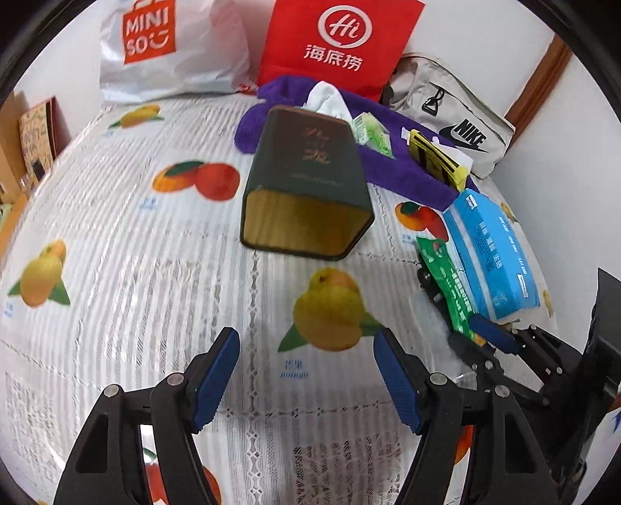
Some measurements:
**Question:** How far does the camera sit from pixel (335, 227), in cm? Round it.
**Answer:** Roughly 15 cm from the viewpoint.

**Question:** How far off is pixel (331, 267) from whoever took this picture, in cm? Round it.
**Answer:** Looks like 18 cm.

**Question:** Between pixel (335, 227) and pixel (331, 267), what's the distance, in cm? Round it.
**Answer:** About 4 cm, straight-line.

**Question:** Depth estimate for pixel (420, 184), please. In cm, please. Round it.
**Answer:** Around 25 cm.

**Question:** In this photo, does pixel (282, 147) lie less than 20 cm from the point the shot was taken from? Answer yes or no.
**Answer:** yes

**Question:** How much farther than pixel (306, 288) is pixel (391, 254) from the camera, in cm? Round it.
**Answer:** Just about 4 cm.

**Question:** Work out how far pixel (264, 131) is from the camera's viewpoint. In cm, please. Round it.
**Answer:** It's roughly 15 cm from the lens.

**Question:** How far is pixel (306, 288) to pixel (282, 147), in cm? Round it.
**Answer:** Close to 10 cm.

